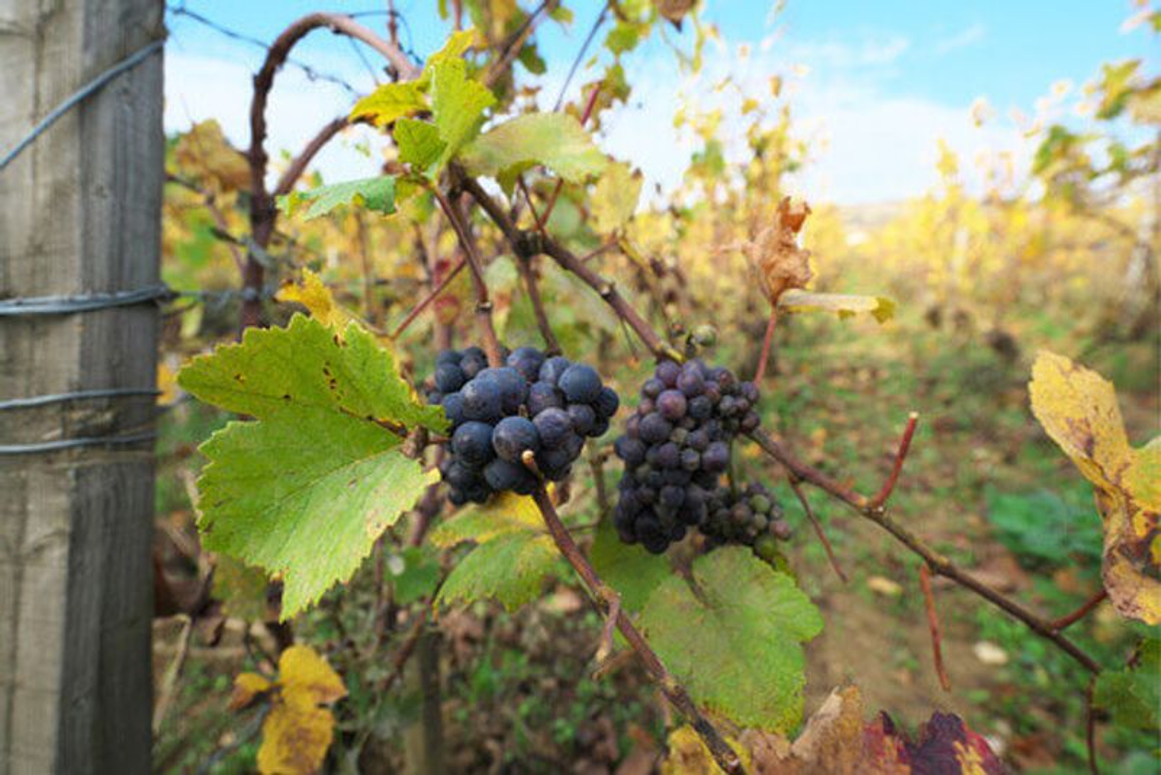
* **the curled dry leaf at [781, 251] span across:** 3 centimeters
* **the reddish grape bunch at [678, 449] - width:** 6 centimeters
* **distant one of the green grape leaf at [306, 452], the curled dry leaf at [781, 251]:** the curled dry leaf
* **real length of the reddish grape bunch at [678, 449]:** 10 centimeters
